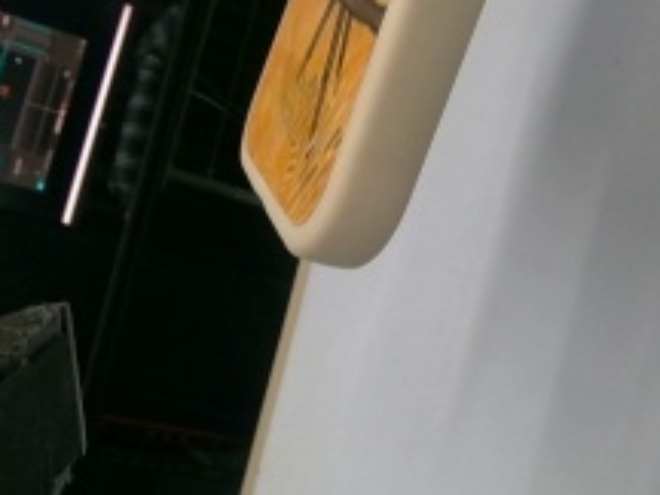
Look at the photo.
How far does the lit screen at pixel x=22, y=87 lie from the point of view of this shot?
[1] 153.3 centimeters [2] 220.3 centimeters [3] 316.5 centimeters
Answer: [1]
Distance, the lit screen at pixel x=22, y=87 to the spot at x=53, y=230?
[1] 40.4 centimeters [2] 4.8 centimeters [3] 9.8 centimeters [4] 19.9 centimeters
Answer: [1]
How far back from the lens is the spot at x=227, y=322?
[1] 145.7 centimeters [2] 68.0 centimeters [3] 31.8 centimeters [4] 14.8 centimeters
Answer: [1]
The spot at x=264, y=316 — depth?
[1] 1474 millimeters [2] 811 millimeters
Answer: [1]
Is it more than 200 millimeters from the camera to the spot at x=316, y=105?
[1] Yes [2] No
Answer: [2]
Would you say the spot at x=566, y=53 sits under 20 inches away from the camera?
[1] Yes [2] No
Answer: [1]
